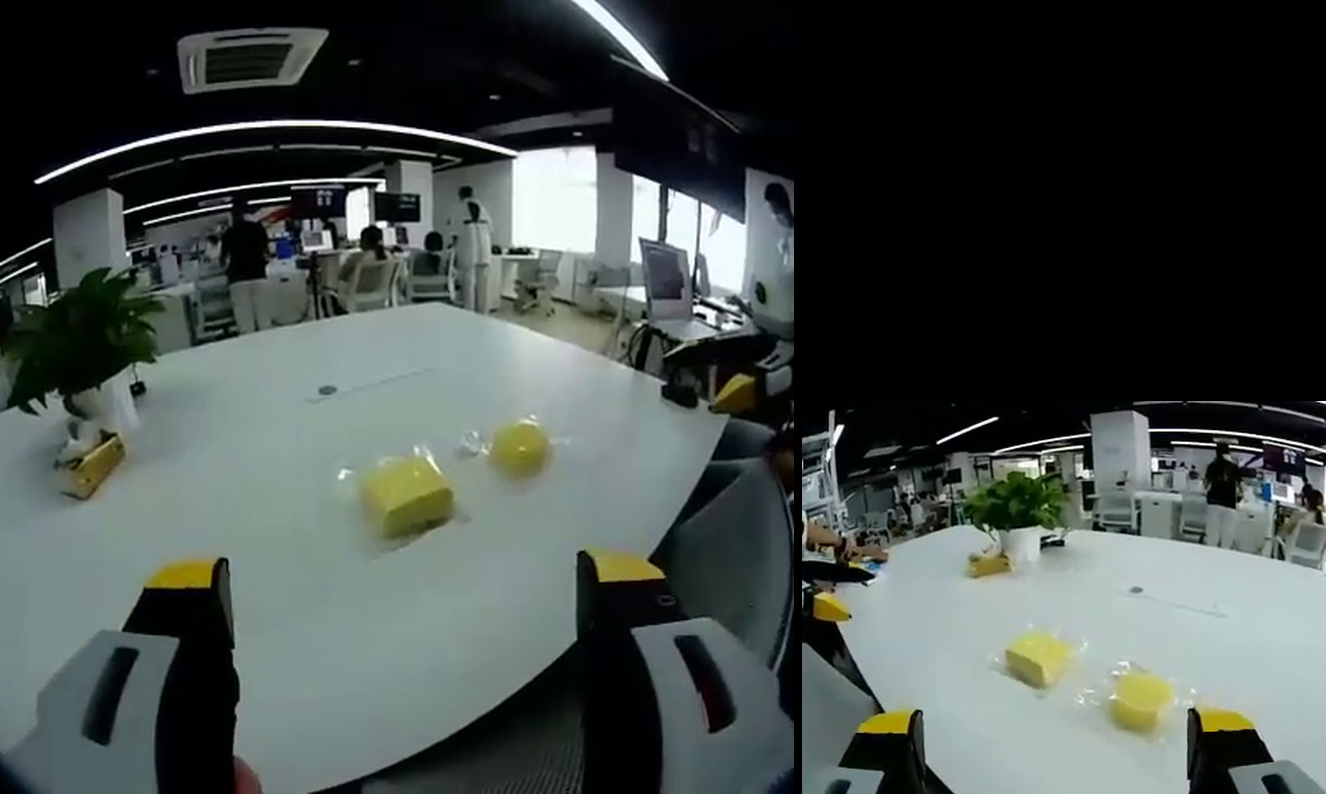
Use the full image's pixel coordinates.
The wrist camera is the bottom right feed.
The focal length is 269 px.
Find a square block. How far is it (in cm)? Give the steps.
Pixel: (1040, 657)
Edges: (1010, 645), (1064, 671)
Apparent size = sqrt((1064 - 1010)^2 + (671 - 645)^2) = 60 px
Actual size: about 9.6 cm
Depth = focal length * actual size / apparent size = 269 * 9.6 / 60 = 43.0 cm
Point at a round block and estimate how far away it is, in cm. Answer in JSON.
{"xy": [1141, 699], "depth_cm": 30.5}
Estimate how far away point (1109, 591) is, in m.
0.68
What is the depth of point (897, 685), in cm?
40.2
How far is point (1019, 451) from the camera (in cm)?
552.0
